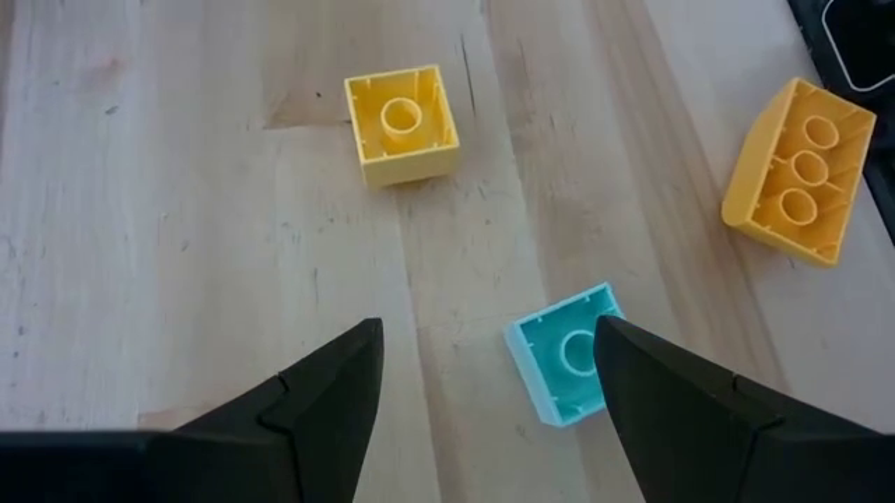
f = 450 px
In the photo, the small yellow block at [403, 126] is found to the left of the gripper.
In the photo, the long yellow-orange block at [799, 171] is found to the right of the gripper.
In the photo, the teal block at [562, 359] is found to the right of the gripper.
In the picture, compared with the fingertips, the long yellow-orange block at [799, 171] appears higher.
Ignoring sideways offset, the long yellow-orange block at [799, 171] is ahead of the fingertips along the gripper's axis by 2.4 inches.
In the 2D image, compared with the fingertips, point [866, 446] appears lower.
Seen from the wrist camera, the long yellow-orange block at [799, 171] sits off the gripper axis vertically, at 1.2 inches up.
